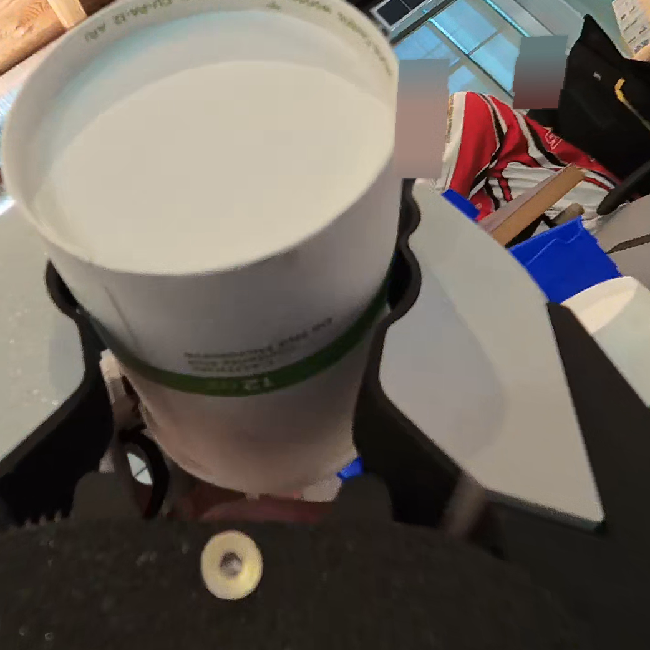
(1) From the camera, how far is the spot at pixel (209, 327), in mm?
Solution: The depth is 71 mm.
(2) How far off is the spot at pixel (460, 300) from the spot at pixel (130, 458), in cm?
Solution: It comes to 14.2 cm.
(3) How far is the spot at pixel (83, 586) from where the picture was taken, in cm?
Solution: I'd say 5.1 cm.
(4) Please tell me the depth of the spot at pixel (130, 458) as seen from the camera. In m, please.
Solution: 0.186 m.
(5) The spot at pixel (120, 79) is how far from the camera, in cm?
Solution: It's roughly 7.0 cm from the lens.
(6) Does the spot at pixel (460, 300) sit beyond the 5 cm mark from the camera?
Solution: yep
